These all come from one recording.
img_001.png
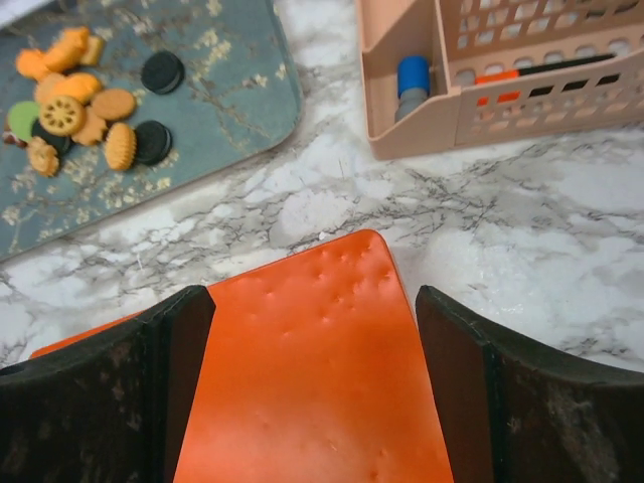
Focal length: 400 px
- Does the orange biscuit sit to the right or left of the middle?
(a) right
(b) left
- b
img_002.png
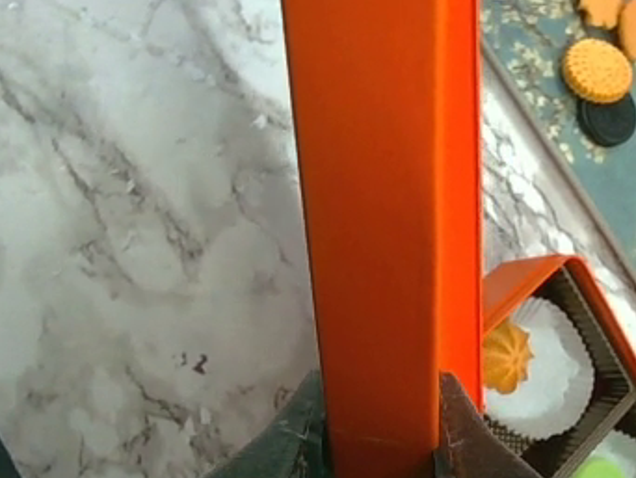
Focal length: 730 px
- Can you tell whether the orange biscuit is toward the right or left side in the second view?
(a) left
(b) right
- b
